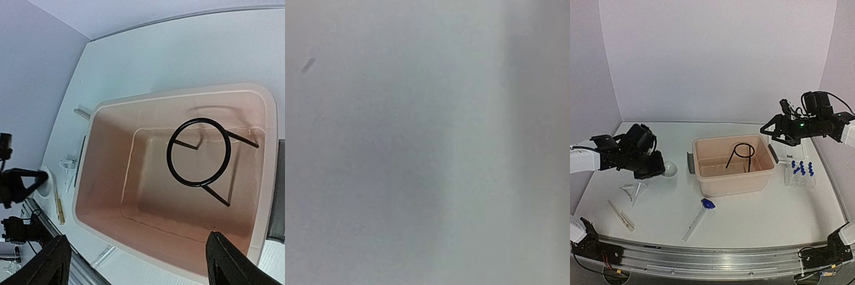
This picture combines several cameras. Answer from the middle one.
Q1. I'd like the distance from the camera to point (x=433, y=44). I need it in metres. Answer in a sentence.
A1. From the viewpoint of this photo, point (x=433, y=44) is 0.263 metres away.

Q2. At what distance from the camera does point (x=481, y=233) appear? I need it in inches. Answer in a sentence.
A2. The z-distance from the camera to point (x=481, y=233) is 10.0 inches.

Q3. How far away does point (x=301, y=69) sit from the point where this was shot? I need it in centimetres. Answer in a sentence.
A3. Point (x=301, y=69) sits 24.5 centimetres from the camera.

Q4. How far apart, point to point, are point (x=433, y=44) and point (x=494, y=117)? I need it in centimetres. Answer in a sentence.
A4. The direct distance between point (x=433, y=44) and point (x=494, y=117) works out to 5.1 centimetres.

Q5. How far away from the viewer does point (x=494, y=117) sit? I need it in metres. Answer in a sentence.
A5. Seen from the camera, point (x=494, y=117) lies at a depth of 0.265 metres.

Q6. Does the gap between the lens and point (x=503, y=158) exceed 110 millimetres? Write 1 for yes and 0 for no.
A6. 1

